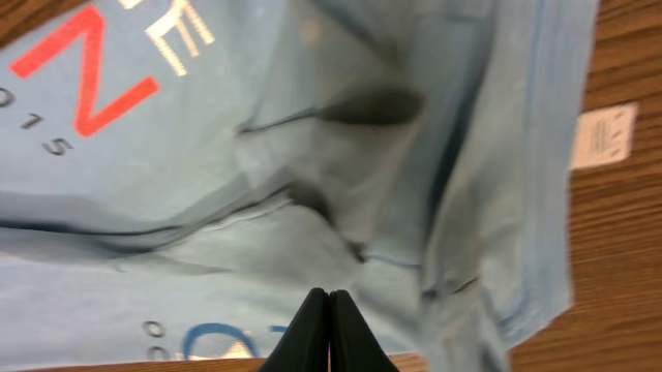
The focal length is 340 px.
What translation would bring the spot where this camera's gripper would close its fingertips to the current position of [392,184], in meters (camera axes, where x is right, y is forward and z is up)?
(0.033, 0.076, 0.035)

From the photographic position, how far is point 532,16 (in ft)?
0.434

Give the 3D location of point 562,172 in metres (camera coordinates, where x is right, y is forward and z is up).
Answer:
(0.112, 0.159, 0.006)

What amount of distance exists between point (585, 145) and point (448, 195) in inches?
2.54

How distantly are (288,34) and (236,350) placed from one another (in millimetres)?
210

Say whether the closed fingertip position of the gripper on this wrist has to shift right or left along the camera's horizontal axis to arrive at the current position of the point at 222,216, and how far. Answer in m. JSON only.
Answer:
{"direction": "left", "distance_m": 0.059}

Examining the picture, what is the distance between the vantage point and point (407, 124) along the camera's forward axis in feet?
0.521

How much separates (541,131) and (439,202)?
56 millimetres

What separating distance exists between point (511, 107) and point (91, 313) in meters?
0.288

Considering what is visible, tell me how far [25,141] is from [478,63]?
234 millimetres

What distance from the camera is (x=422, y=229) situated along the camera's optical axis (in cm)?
18.0

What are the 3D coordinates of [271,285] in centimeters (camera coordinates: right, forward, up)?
(-3.4, 20.2, -6.1)

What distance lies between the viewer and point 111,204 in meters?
0.194

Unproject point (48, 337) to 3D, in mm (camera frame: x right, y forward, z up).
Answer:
(-207, 246, -113)

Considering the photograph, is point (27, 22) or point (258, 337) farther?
point (258, 337)

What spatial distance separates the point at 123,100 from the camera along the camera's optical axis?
16.6cm

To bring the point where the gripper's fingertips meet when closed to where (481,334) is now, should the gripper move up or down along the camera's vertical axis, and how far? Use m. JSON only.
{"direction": "down", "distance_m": 0.057}

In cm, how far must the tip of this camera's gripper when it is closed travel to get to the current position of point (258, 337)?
15.7

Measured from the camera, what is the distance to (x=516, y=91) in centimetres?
14.5

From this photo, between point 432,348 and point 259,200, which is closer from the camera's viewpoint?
point 259,200

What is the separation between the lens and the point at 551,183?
162mm

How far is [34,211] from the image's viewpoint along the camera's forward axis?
0.202 meters

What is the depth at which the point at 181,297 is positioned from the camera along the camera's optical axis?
0.218 m

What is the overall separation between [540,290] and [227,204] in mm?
184

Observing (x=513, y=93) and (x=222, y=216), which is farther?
(x=222, y=216)

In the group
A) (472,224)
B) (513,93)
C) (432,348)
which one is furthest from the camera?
(432,348)

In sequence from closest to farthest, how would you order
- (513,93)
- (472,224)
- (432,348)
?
(513,93)
(472,224)
(432,348)
